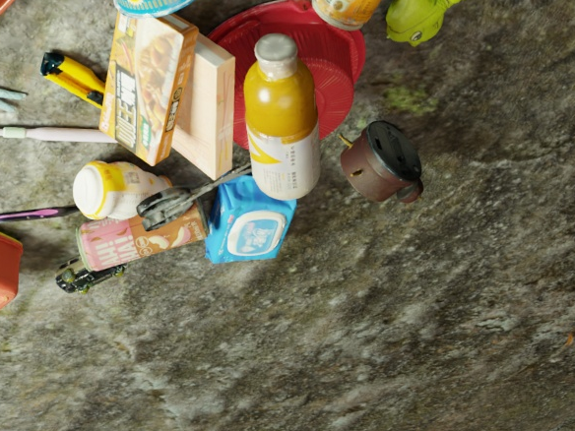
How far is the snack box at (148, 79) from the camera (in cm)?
84.8
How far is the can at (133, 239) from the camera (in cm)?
104.5
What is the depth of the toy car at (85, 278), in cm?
109.7
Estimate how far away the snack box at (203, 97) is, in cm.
88.4
